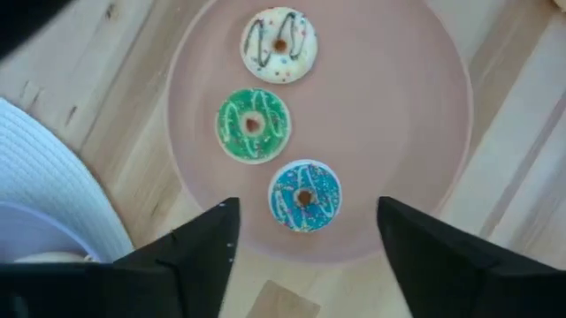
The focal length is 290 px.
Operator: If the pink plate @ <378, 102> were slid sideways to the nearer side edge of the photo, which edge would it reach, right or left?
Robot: right
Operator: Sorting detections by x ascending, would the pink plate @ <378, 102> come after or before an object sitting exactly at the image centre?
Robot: after
